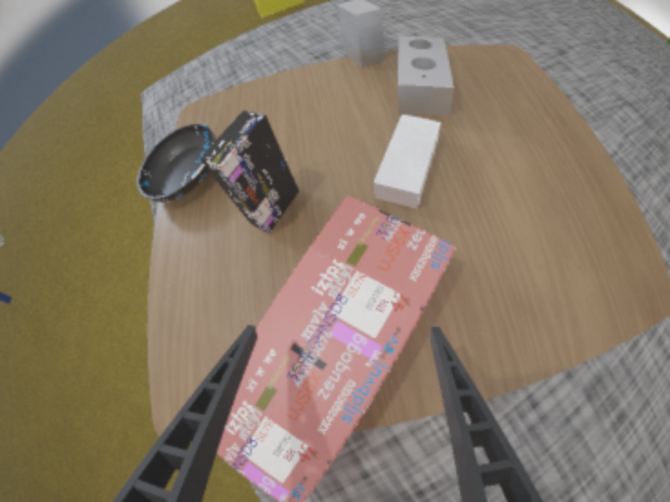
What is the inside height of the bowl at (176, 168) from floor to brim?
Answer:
1.8 cm
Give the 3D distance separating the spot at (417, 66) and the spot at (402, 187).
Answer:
13.6 cm
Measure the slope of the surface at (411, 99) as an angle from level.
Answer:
90 degrees
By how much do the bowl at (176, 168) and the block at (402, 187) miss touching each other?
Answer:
13.3 cm
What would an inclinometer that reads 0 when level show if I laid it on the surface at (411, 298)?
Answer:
0 degrees
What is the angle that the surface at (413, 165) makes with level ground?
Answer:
0 degrees
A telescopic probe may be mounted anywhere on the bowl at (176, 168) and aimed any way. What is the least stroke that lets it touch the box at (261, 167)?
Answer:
5.7 cm
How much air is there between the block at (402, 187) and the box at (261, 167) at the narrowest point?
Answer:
5.5 cm
